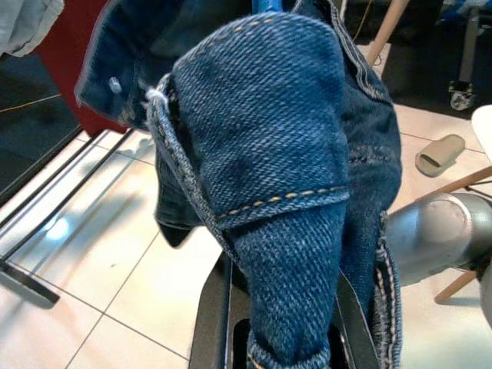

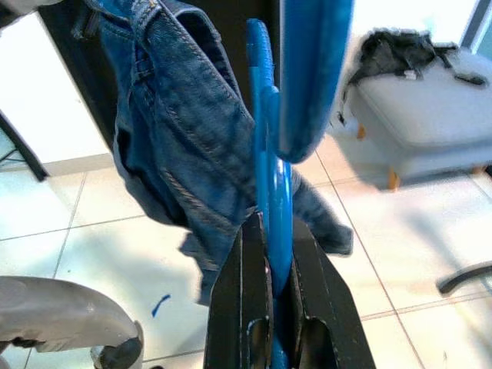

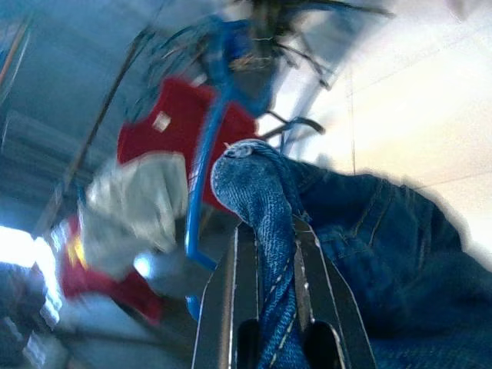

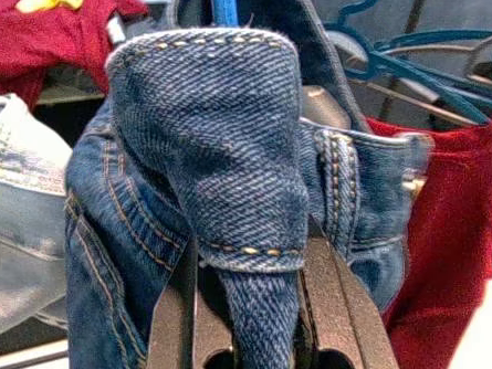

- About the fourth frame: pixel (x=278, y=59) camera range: 7 centimetres
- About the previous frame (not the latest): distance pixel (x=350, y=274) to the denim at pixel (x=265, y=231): 4 centimetres
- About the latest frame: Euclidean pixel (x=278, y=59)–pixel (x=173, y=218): 5 centimetres
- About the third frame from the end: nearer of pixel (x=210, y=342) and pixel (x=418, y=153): pixel (x=210, y=342)
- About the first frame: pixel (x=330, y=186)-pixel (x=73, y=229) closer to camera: pixel (x=330, y=186)
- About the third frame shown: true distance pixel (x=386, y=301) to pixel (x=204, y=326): 7 centimetres
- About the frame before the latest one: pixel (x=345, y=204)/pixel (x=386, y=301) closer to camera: pixel (x=386, y=301)
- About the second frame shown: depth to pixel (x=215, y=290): 7 centimetres
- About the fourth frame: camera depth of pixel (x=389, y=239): 13 centimetres
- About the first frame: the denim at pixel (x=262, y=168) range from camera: 6 centimetres
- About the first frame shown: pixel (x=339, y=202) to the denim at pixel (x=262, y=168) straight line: 2 centimetres
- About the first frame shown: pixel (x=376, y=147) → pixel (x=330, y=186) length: 10 centimetres
